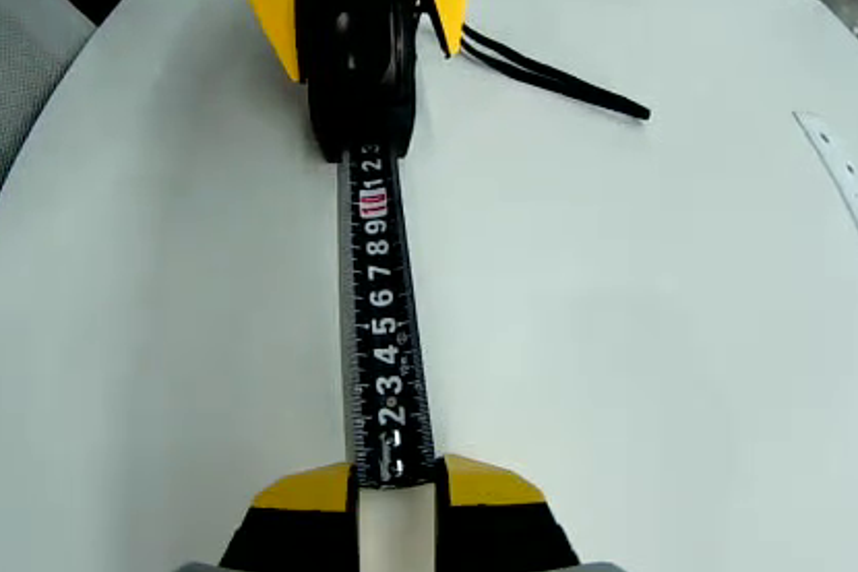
Teleop here, how wide is the black tape measure near [391, 449] so I can set the jaws (millimeters)? Just the number. Answer: 24
How far from the camera would you say the black tape measure near [391, 449] is (millimeters)? Just the number. Answer: 116
